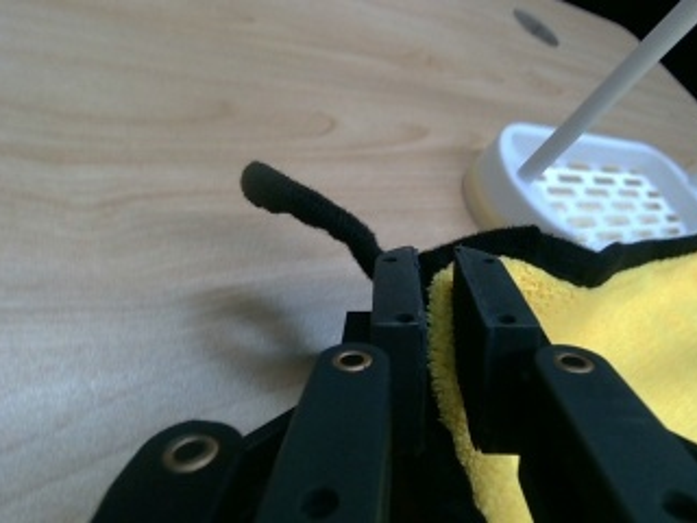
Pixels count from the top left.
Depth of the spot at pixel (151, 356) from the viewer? 11.5 centimetres
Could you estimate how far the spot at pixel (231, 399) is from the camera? 11.6 centimetres
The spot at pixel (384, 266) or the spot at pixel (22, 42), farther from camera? the spot at pixel (22, 42)
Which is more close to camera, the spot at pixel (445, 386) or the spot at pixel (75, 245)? the spot at pixel (445, 386)
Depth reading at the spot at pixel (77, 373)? 10.7 centimetres
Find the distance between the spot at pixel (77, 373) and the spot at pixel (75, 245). 3.4 centimetres
